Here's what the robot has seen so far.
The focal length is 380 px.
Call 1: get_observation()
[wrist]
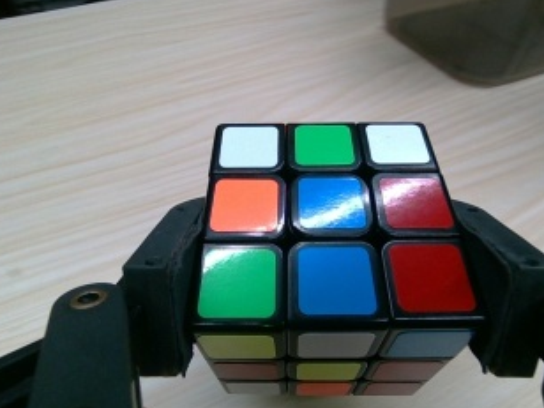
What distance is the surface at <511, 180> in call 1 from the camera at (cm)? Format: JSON {"value_cm": 20.6}
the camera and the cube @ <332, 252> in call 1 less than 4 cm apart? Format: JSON {"value": false}
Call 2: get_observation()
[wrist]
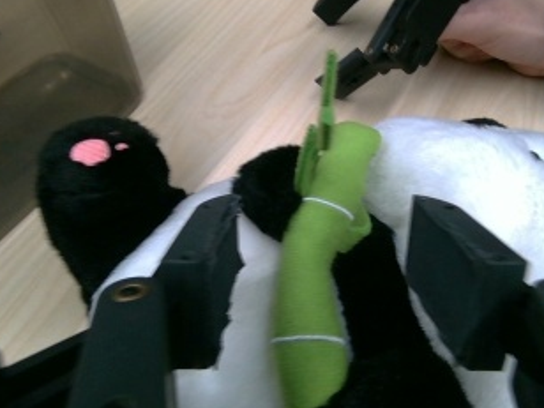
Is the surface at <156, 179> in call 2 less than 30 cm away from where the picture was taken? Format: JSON {"value": true}
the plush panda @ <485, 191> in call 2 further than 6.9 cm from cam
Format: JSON {"value": true}
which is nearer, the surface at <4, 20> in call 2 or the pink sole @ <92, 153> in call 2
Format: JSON {"value": "pink sole @ <92, 153> in call 2"}
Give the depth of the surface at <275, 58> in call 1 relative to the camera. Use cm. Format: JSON {"value_cm": 30.0}
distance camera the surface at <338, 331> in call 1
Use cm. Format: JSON {"value_cm": 6.7}
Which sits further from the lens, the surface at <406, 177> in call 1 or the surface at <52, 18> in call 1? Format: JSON {"value": "surface at <52, 18> in call 1"}
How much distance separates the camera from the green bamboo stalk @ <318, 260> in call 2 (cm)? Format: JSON {"value_cm": 11.8}
